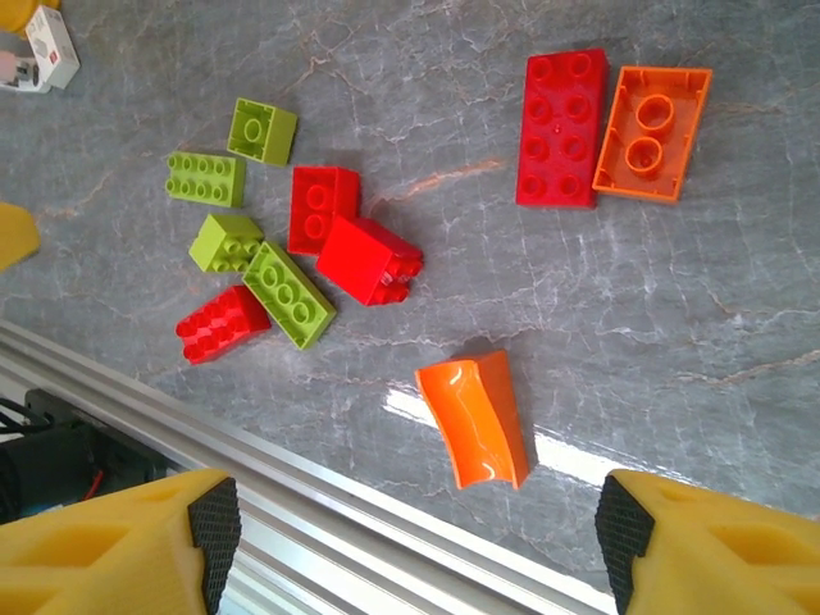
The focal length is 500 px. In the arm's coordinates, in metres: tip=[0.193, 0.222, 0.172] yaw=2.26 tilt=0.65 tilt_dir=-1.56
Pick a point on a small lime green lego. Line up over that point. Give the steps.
Small lime green lego: pixel (277, 282)
Going straight down, the gripper lands at: (591, 361)
Gap right in the picture ≈ -0.179 m
Gap up in the picture ≈ 0.034 m
Picture right, in the arm's axes = (cos(yaw), sin(yaw)) = (cos(2.26), sin(2.26)) = (-0.636, 0.772)
Picture up, in the arm's axes = (-sin(yaw), cos(yaw)) = (-0.772, -0.636)
Move = gap right × picture right + gap up × picture up = -0.179 × (-0.636, 0.772) + 0.034 × (-0.772, -0.636) = (0.088, -0.160) m
Goal = tip + move = (0.193, 0.222) + (0.088, -0.160) = (0.281, 0.062) m
Length of the move = √(0.088² + (-0.160)²) = 0.183 m
Lined up before moving (within 0.02 m)? 0.183 ≥ 0.02, so no
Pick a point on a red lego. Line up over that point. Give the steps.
Red lego: pixel (565, 86)
Going straight down, the gripper lands at: (591, 361)
Gap right in the picture ≈ -0.008 m
Gap up in the picture ≈ 0.118 m
Picture right, in the arm's axes = (cos(yaw), sin(yaw)) = (cos(2.26), sin(2.26)) = (-0.636, 0.772)
Picture up, in the arm's axes = (-sin(yaw), cos(yaw)) = (-0.772, -0.636)
Move = gap right × picture right + gap up × picture up = -0.008 × (-0.636, 0.772) + 0.118 × (-0.772, -0.636) = (-0.086, -0.081) m
Goal = tip + move = (0.193, 0.222) + (-0.086, -0.081) = (0.107, 0.141) m
Length of the move = √((-0.086)² + (-0.081)²) = 0.118 m
Lined up before moving (within 0.02 m)? 0.118 ≥ 0.02, so no
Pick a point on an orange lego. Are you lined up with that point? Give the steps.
Orange lego: pixel (659, 103)
Going straight down, the gripper lands at: (591, 361)
Gap right in the picture ≈ 0.028 m
Gap up in the picture ≈ 0.105 m
Picture right, in the arm's axes = (cos(yaw), sin(yaw)) = (cos(2.26), sin(2.26)) = (-0.636, 0.772)
Picture up, in the arm's axes = (-sin(yaw), cos(yaw)) = (-0.772, -0.636)
Move = gap right × picture right + gap up × picture up = 0.028 × (-0.636, 0.772) + 0.105 × (-0.772, -0.636) = (-0.099, -0.045) m
Goal = tip + move = (0.193, 0.222) + (-0.099, -0.045) = (0.094, 0.177) m
Length of the move = √((-0.099)² + (-0.045)²) = 0.109 m
Lined up (within 0.02 m)? 0.109 ≥ 0.02, so no
